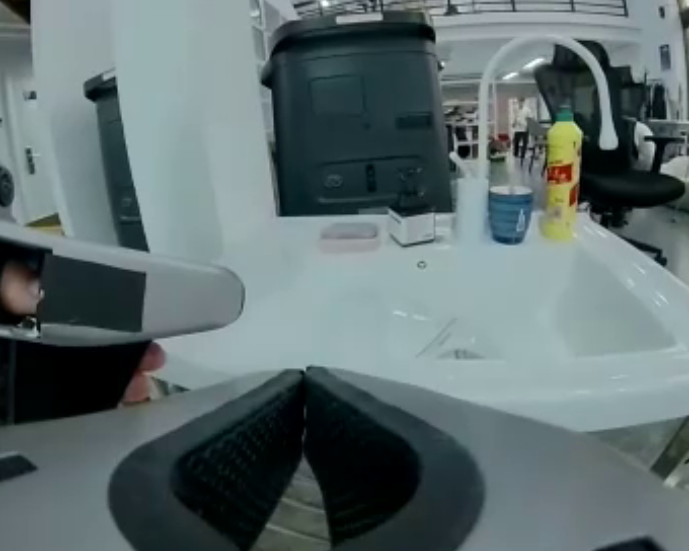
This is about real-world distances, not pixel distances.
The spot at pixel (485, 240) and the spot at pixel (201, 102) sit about 0.563m from each other.
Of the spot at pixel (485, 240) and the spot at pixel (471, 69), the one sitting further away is the spot at pixel (471, 69).
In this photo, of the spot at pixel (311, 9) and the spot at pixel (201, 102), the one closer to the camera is the spot at pixel (201, 102).
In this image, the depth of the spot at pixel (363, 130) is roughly 0.819m.
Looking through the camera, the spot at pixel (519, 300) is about 0.538m away.
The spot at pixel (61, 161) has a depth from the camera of 0.863m.
